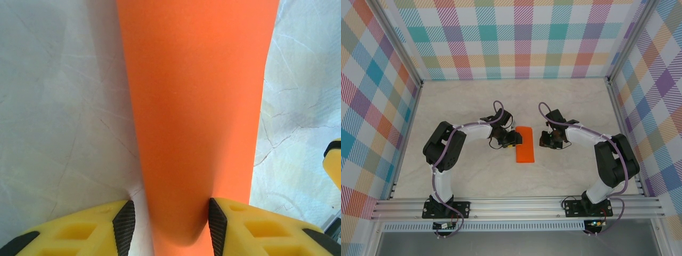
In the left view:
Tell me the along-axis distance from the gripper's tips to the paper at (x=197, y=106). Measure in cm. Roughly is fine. 1 centimetre
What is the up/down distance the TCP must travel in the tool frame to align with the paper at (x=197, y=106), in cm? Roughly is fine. 4 centimetres up
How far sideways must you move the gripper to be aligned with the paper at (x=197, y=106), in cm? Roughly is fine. 1 centimetre to the right
